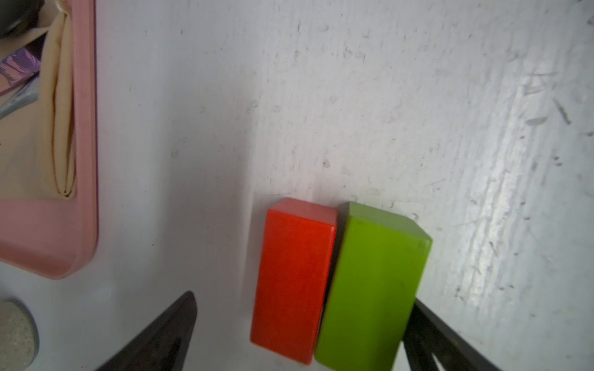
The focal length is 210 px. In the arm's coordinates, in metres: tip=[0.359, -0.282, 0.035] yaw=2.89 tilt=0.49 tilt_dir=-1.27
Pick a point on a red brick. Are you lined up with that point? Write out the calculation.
Red brick: pixel (294, 280)
Going straight down, the gripper lands at: (296, 299)
Offset right in the image: about 0.002 m
Offset up in the image: about 0.013 m
Image right, in the arm's axes = (cos(yaw), sin(yaw)) = (cos(2.89), sin(2.89)) = (-0.969, 0.249)
Image up, in the arm's axes = (-sin(yaw), cos(yaw)) = (-0.249, -0.969)
Move = offset right * image right + offset up * image up = 0.002 * (-0.969, 0.249) + 0.013 * (-0.249, -0.969) = (-0.005, -0.012) m
Goal = tip + move = (0.359, -0.282) + (-0.005, -0.012) = (0.354, -0.294) m
Distance to move = sqrt((-0.005)^2 + (-0.012)^2) = 0.013 m
Lined up (within 0.02 m)? 0.013 < 0.02, so yes
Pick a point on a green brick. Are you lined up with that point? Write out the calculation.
Green brick: pixel (372, 288)
Going straight down, the gripper lands at: (296, 299)
Offset right in the image: about 0.033 m
Offset up in the image: about 0.014 m
Image right, in the arm's axes = (cos(yaw), sin(yaw)) = (cos(2.89), sin(2.89)) = (-0.969, 0.249)
Image up, in the arm's axes = (-sin(yaw), cos(yaw)) = (-0.249, -0.969)
Move = offset right * image right + offset up * image up = 0.033 * (-0.969, 0.249) + 0.014 * (-0.249, -0.969) = (-0.035, -0.005) m
Goal = tip + move = (0.359, -0.282) + (-0.035, -0.005) = (0.324, -0.287) m
Distance to move = sqrt((-0.035)^2 + (-0.005)^2) = 0.035 m
Lined up (within 0.02 m)? 0.035 >= 0.02, so no
